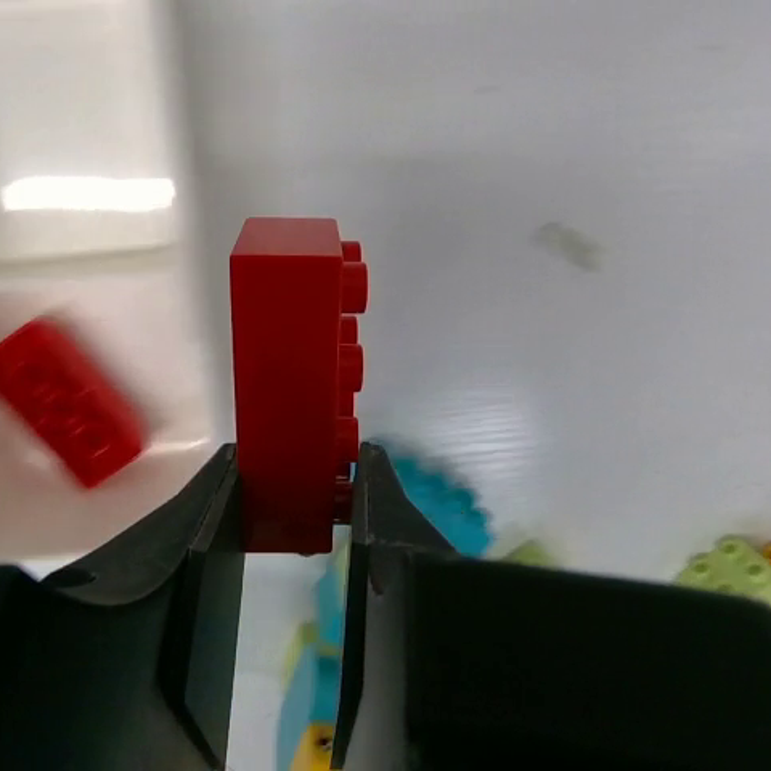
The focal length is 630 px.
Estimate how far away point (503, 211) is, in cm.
24.3
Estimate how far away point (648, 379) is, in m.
0.275
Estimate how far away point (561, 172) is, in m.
0.240
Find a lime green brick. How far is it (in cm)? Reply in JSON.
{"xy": [733, 569], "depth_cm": 29.6}
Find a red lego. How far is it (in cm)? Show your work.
Position in the image: (37, 368)
Edges: (6, 339), (126, 463)
Span in the image = √((126 - 6)² + (463 - 339)²) = 173 px
Real span ≈ 6.2 cm
Depth = focal length · real span / span in the image = 630 · 6.2 / 173 = 22.6 cm
